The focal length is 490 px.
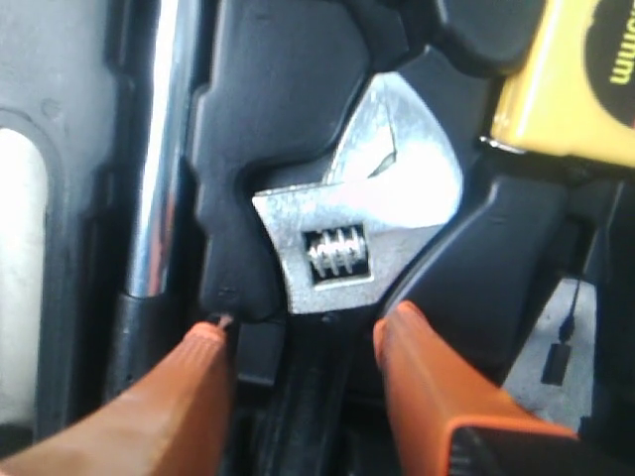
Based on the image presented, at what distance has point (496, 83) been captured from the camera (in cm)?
9.7

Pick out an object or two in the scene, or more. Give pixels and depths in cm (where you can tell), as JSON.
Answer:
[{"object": "adjustable wrench", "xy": [367, 228], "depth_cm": 10.5}, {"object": "chrome shaft", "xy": [160, 169]}, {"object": "yellow tape measure", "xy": [566, 80]}]

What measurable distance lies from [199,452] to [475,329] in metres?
0.064

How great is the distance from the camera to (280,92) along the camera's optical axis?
3.77 inches

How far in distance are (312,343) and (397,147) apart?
0.048 metres

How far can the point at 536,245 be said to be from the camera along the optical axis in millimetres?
107

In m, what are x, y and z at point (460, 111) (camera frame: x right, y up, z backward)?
(0.029, 0.021, -0.100)

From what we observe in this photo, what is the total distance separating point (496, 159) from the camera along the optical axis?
0.102 m

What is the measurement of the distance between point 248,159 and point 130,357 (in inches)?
1.96

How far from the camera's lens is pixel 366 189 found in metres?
0.103

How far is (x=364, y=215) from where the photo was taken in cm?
10.4

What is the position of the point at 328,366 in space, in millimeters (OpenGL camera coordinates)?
(3, -35, -114)

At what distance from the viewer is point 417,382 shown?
93 millimetres

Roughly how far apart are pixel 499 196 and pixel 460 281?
0.020 metres

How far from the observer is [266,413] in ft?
0.384
